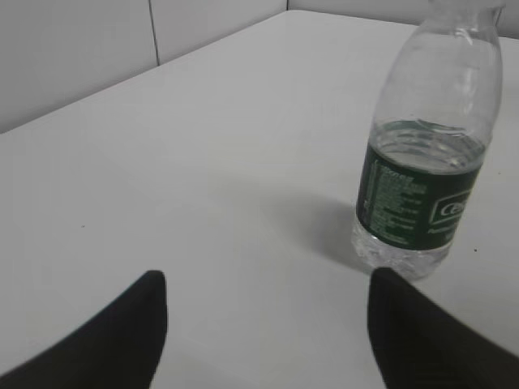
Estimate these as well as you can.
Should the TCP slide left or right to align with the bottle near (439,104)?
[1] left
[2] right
[2] right
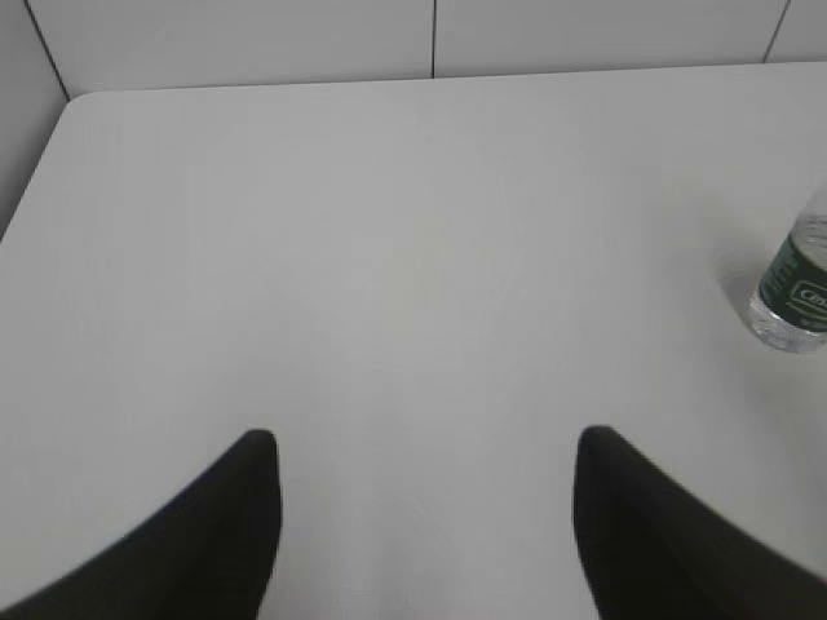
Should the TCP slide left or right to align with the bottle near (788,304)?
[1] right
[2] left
[1] right
